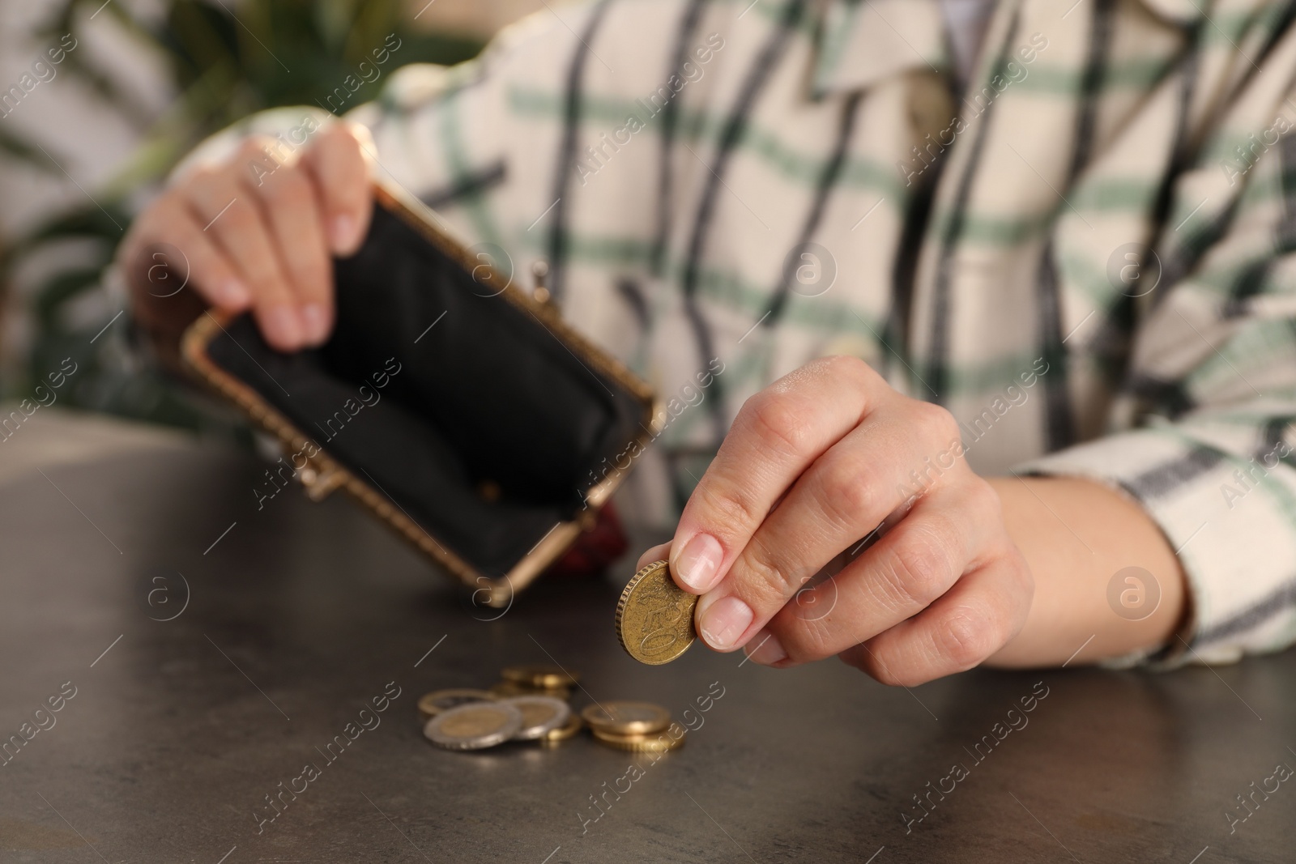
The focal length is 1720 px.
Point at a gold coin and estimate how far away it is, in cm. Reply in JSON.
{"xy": [654, 617], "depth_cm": 36.9}
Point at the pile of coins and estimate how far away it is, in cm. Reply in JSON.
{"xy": [541, 715], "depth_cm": 39.8}
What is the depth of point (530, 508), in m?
0.516
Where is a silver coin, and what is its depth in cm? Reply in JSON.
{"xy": [473, 725], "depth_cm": 39.0}
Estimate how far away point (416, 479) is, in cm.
50.4
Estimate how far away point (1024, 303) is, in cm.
59.1
